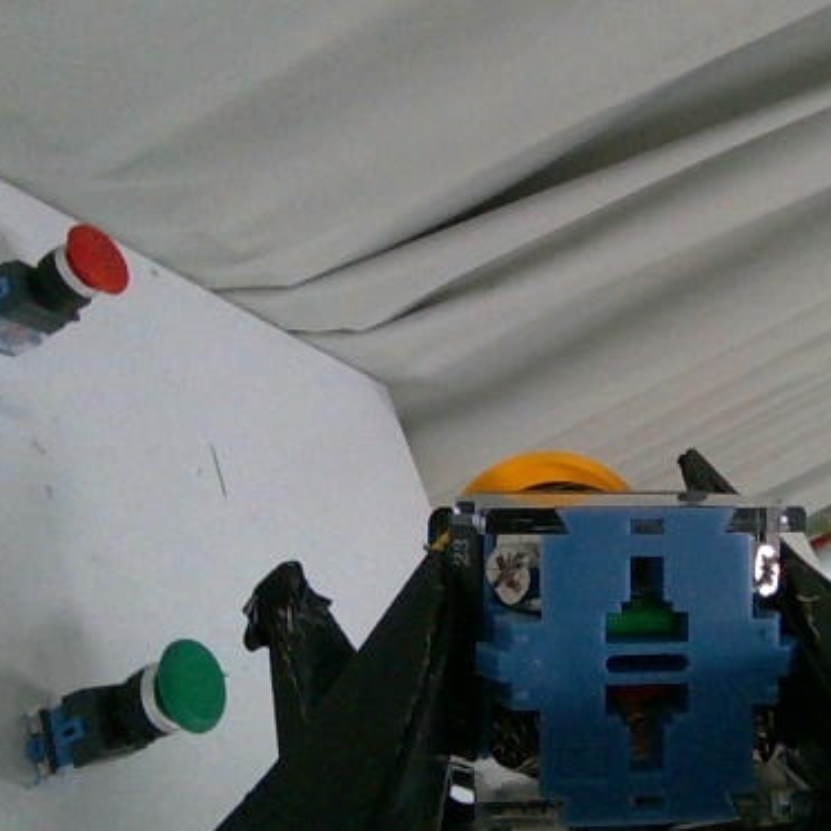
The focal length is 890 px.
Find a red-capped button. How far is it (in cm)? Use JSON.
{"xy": [101, 266], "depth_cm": 43.6}
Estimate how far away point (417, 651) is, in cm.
7.8
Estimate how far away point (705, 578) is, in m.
0.083
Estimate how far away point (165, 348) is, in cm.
59.6
